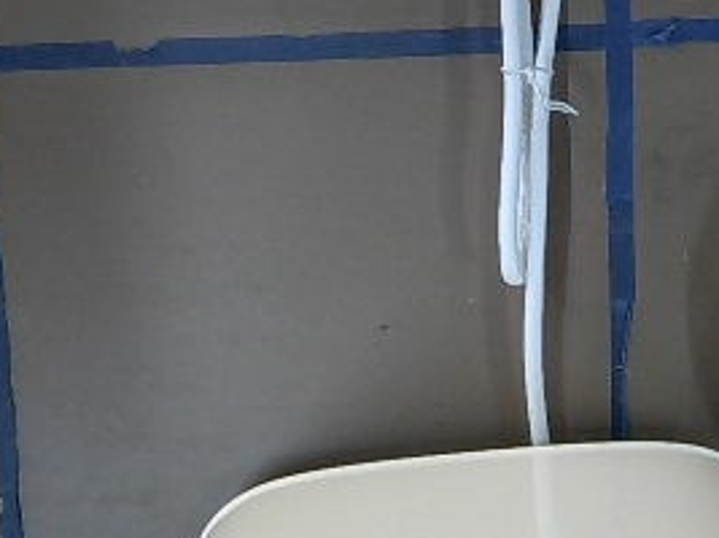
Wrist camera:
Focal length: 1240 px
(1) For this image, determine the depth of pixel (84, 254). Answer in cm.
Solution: 50.7 centimetres.
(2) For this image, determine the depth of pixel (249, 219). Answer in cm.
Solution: 49.4 centimetres.
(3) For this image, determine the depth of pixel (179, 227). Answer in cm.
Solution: 49.9 centimetres.
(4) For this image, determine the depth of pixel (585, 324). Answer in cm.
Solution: 47.9 centimetres.
